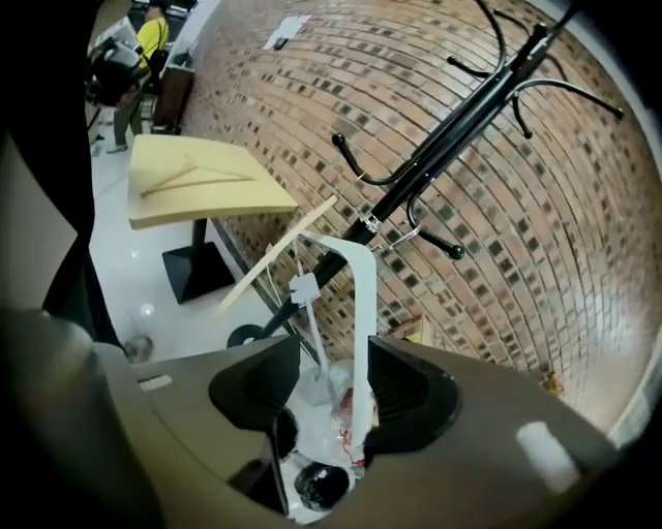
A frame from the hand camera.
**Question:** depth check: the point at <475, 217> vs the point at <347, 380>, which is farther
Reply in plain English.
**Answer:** Comparing how far the point at <475, 217> and the point at <347, 380> are from the camera, the farther is the point at <347, 380>.

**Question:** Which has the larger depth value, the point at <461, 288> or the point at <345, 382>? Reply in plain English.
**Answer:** Comparing how far the point at <461, 288> and the point at <345, 382> are from the camera, the farther is the point at <345, 382>.

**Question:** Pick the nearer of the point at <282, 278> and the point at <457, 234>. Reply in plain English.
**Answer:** From the camera's viewpoint, the closer of the point at <282, 278> and the point at <457, 234> is the point at <457, 234>.

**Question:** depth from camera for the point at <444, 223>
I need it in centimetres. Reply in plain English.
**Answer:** Seen from the camera, the point at <444, 223> lies at a depth of 44 centimetres.

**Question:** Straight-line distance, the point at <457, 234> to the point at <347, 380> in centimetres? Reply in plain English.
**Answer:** The point at <347, 380> lies at a distance from the point at <457, 234> of about 72 centimetres.

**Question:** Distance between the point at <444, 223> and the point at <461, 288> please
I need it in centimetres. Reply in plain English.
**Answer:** Going straight from the point at <444, 223> to the point at <461, 288> covers 24 centimetres.

